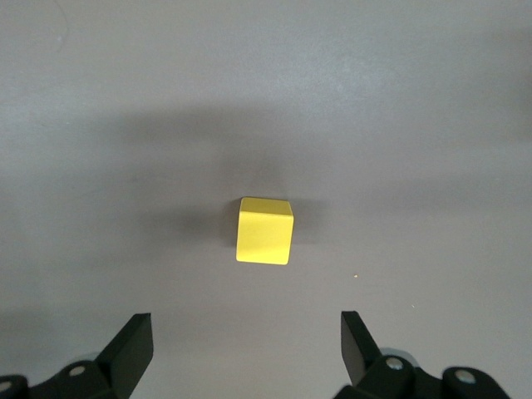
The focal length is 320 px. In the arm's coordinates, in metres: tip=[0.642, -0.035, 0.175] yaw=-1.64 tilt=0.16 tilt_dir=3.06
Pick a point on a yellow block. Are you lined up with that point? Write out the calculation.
Yellow block: at (264, 219)
Going straight down, the gripper lands at: (254, 227)
Error right in the image ≈ 0.009 m
Error up in the image ≈ 0.007 m
Image right, in the arm's axes = (cos(yaw), sin(yaw)) = (cos(-1.64), sin(-1.64)) = (-0.069, -0.998)
Image up, in the arm's axes = (-sin(yaw), cos(yaw)) = (0.998, -0.069)
Move = error right × image right + error up × image up = 0.009 × (-0.069, -0.998) + 0.007 × (0.998, -0.069) = (0.006, -0.009) m
New position = tip + move = (0.642, -0.035) + (0.006, -0.009) = (0.648, -0.044) m
Distance to move = √(0.006² + (-0.009)²) = 0.011 m
Lined up (within 0.02 m)? 0.011 < 0.02, so yes
